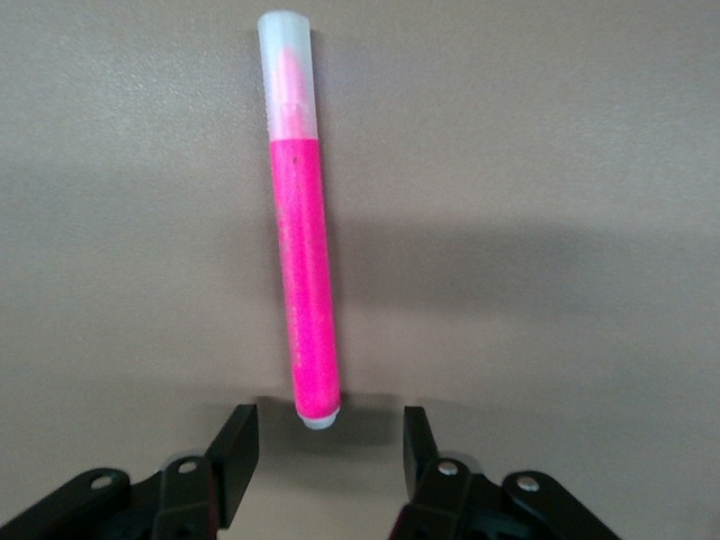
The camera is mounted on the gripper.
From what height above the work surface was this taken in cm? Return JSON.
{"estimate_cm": 15.0}
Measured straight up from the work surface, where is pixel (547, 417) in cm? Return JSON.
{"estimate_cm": 0.0}
